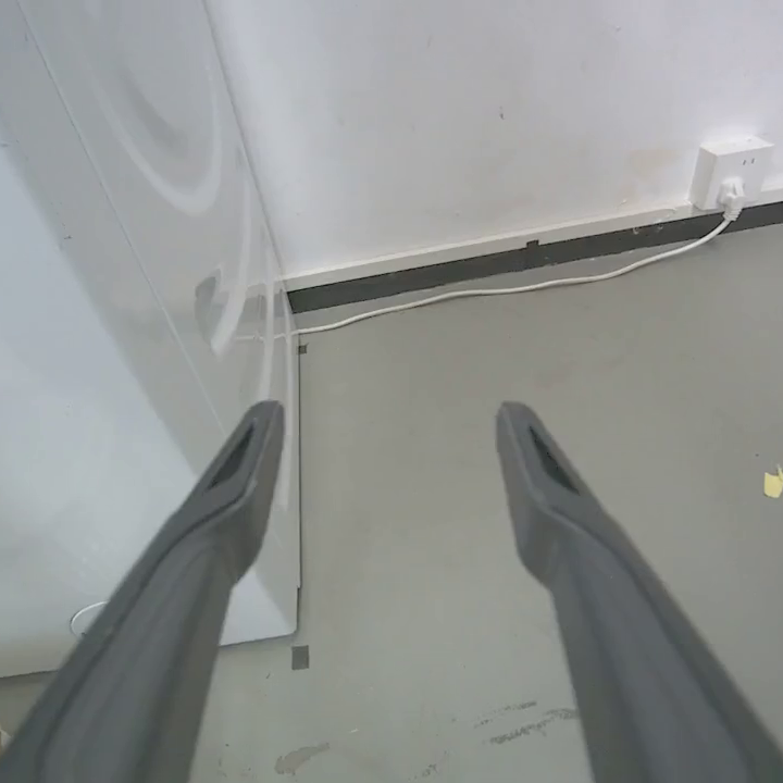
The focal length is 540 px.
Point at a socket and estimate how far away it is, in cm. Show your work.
Pixel: (737, 156)
Opposite edges: (695, 172), (767, 172)
Span in the image = 767 - 695 = 72 px
Actual span ≈ 10.4 cm
Distance from the camera = focal length · actual span / span in the image = 540 · 10.4 / 72 = 78.0 cm
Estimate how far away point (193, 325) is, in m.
0.34
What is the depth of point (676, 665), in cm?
6.3
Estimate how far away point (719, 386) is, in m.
0.64
